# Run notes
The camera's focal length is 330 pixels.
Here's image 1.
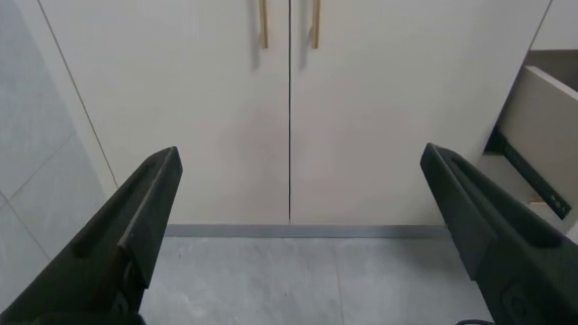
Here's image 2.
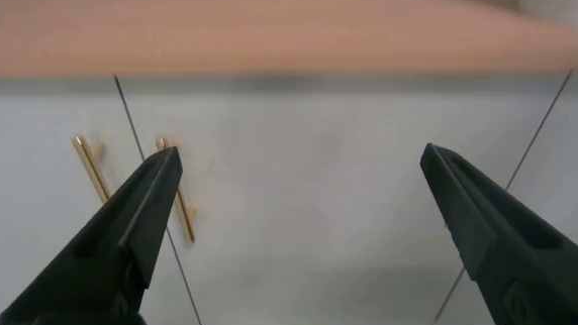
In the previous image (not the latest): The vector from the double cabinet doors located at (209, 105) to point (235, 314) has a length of 50.2 centimetres.
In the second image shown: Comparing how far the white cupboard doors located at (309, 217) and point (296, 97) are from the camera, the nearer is point (296, 97).
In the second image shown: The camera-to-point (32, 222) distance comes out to 44.4 centimetres.
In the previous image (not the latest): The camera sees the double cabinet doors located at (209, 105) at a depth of 63.3 centimetres.
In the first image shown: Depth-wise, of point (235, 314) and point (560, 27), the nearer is point (560, 27).
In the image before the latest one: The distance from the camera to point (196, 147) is 69.6 centimetres.
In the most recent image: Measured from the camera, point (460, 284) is 54.3 centimetres away.
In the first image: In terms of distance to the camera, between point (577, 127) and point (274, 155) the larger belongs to point (274, 155).
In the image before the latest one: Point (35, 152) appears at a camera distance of 55.7 centimetres.
